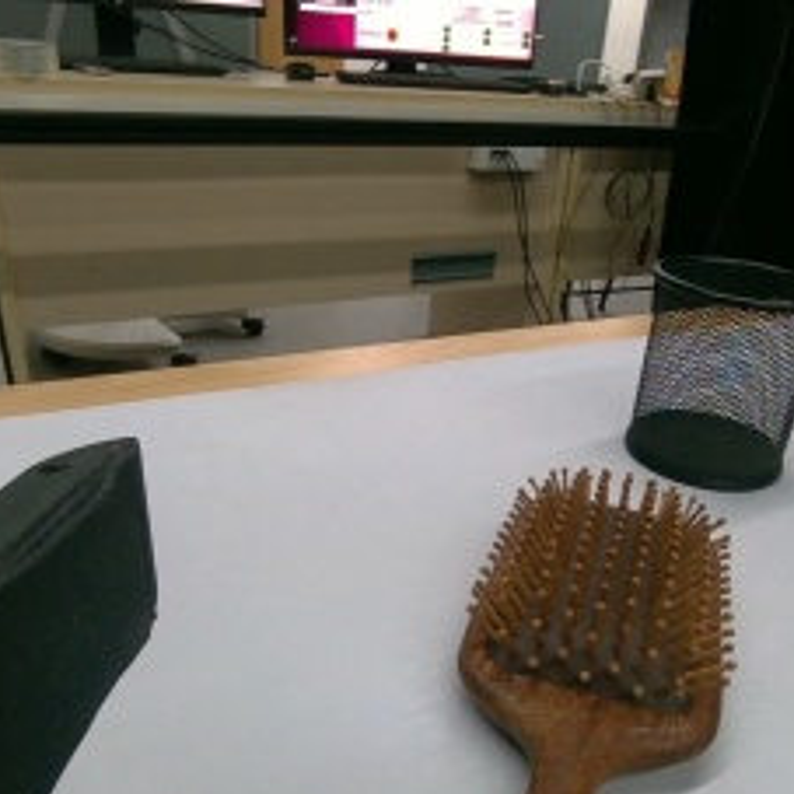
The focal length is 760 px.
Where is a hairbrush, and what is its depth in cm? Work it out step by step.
Position in the image: (596, 666)
Edges: (459, 654), (729, 654)
Size in pixels = 729 - 459 = 270 px
True size ≈ 8.7 cm
Depth = focal length * true size / size in pixels = 760 * 8.7 / 270 = 24.5 cm
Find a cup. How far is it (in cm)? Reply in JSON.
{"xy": [736, 341], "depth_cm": 34.8}
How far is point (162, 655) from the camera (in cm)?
25.5
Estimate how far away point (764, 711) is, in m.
0.246
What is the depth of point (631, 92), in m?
1.677
